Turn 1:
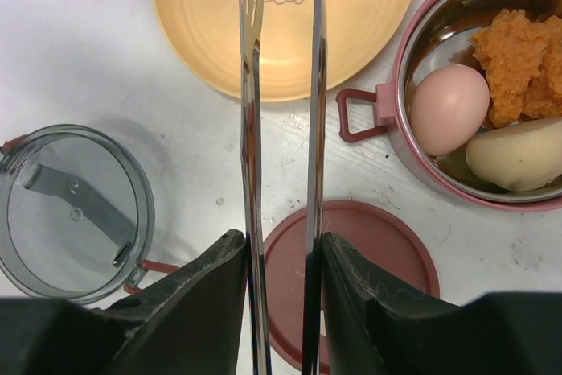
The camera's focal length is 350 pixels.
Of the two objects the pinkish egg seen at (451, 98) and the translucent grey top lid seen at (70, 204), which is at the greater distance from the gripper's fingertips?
The translucent grey top lid.
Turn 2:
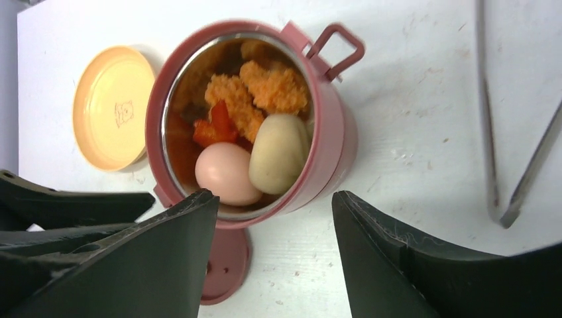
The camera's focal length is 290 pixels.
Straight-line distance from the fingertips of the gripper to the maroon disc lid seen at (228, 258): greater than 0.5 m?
No.
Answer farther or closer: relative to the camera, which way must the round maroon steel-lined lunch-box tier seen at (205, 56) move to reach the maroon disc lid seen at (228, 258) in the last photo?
Farther.
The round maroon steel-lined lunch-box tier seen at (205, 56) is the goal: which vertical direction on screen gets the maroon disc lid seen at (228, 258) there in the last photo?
Up.
